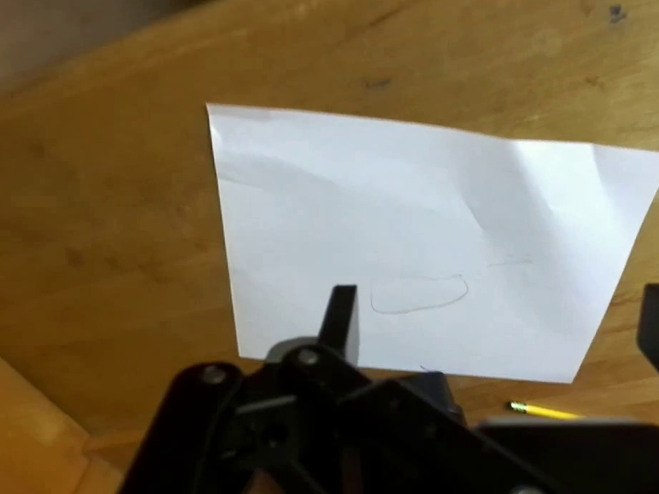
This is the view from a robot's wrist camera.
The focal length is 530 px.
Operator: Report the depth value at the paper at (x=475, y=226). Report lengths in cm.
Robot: 35.1cm
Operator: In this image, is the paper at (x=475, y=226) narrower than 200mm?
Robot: No
